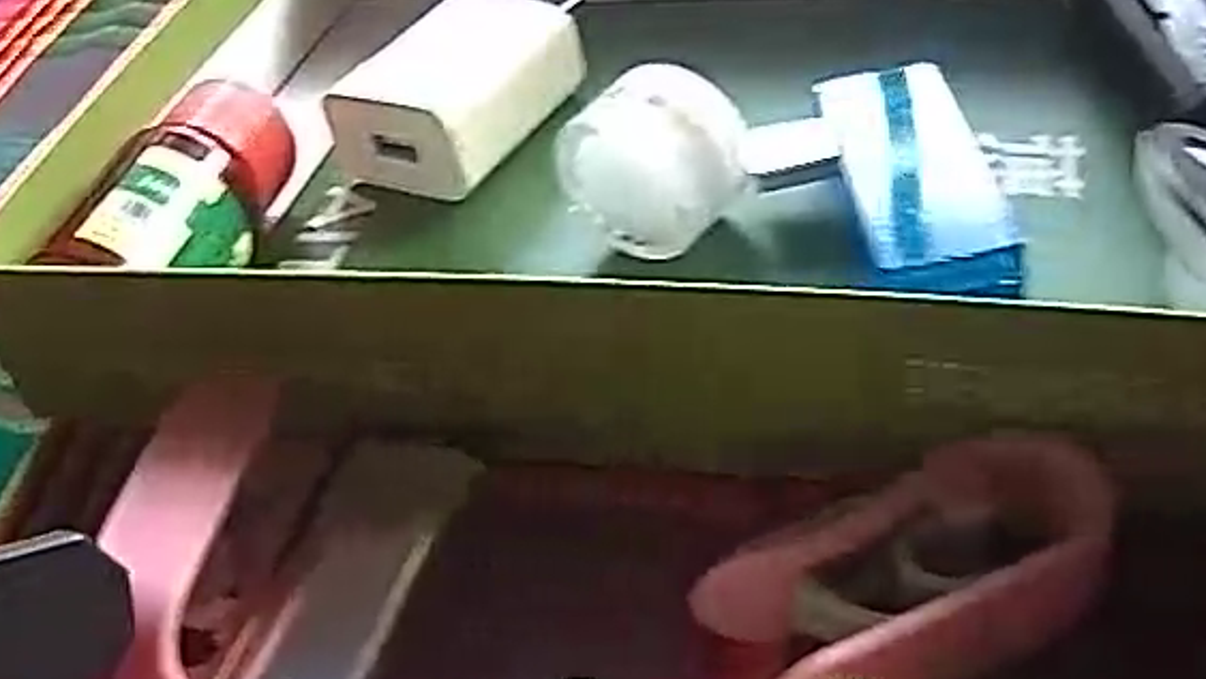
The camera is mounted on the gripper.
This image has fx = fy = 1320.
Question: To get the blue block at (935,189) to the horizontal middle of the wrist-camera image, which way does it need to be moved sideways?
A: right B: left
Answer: B

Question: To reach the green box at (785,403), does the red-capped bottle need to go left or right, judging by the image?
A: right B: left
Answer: A

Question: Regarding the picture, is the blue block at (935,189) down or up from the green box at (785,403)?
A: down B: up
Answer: B

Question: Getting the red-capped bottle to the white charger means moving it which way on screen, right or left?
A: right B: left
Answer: A

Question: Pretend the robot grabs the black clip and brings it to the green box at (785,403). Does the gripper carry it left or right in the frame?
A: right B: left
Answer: B

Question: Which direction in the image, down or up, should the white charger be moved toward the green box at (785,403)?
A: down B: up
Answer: A

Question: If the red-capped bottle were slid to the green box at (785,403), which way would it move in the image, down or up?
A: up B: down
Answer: B

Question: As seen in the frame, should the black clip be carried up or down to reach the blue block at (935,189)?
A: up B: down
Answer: B

